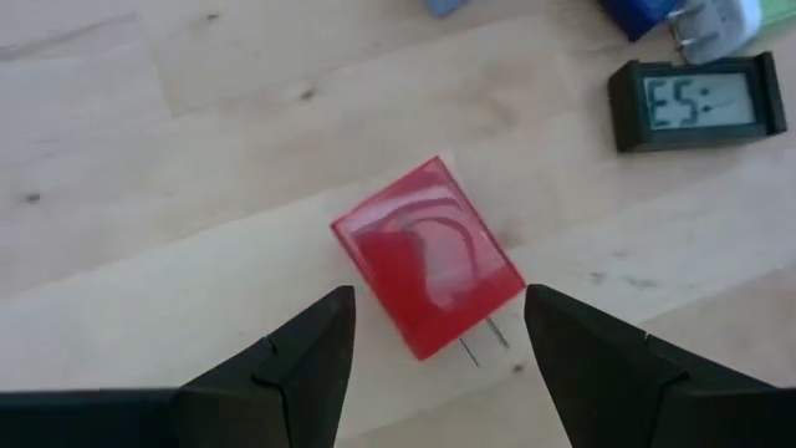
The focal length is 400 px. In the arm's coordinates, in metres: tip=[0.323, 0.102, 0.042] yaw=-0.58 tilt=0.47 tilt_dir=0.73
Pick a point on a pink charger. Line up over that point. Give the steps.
Pink charger: at (440, 274)
Going straight down, the gripper lands at: (423, 293)
Offset right in the image ≈ 0.006 m
Offset up in the image ≈ 0.007 m
Image right, in the arm's axes = (cos(yaw), sin(yaw)) = (cos(-0.58), sin(-0.58)) = (0.836, -0.548)
Image up, in the arm's axes = (-sin(yaw), cos(yaw)) = (0.548, 0.836)
Move = offset right * image right + offset up * image up = 0.006 * (0.836, -0.548) + 0.007 * (0.548, 0.836) = (0.009, 0.003) m
Goal = tip + move = (0.323, 0.102) + (0.009, 0.003) = (0.332, 0.105) m
Length of the move = sqrt(0.009^2 + 0.003^2) = 0.009 m
Lined up already (within 0.02 m)? 0.009 < 0.02, so yes
